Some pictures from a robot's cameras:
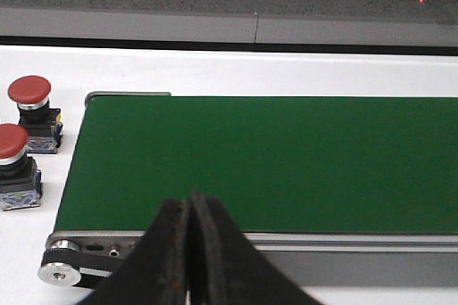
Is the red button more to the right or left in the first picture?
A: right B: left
B
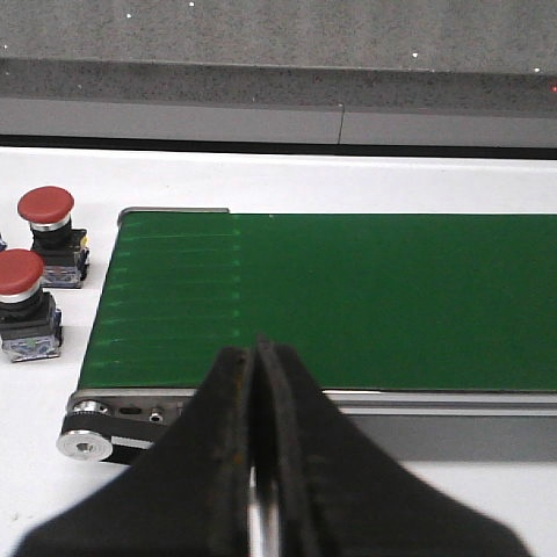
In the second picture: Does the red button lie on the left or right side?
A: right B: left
B
